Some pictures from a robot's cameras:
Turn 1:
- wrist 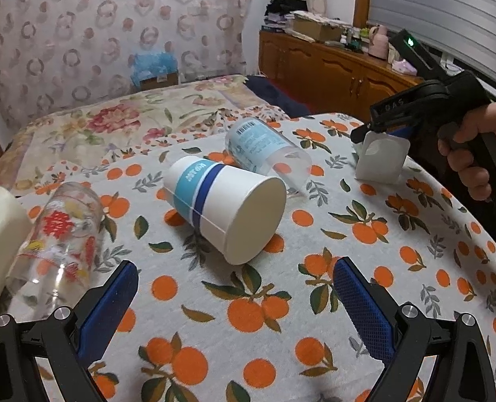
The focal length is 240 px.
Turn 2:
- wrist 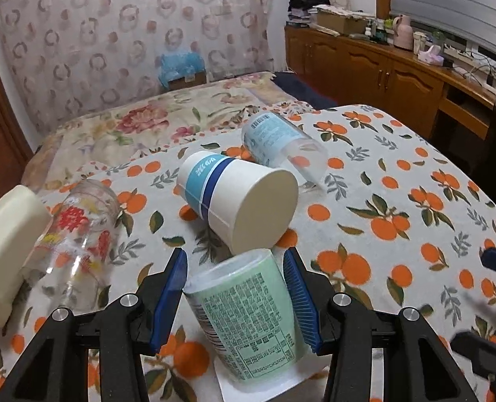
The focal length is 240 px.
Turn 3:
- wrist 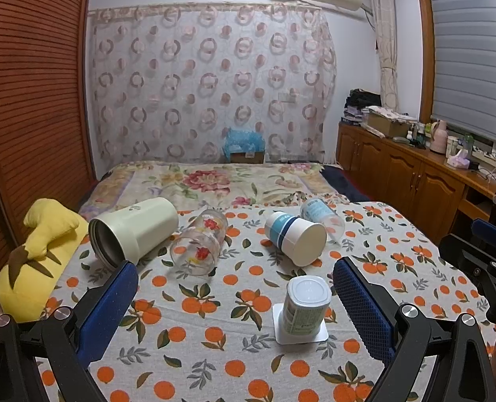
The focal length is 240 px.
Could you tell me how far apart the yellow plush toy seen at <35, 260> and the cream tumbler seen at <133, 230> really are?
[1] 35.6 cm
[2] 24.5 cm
[1]
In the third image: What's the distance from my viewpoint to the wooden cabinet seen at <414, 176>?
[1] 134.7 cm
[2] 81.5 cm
[1]
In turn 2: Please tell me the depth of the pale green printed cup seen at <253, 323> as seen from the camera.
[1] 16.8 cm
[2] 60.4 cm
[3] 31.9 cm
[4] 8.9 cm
[4]
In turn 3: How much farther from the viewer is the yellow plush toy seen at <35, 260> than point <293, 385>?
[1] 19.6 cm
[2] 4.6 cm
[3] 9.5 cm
[1]
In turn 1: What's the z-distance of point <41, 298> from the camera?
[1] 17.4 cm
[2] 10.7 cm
[2]
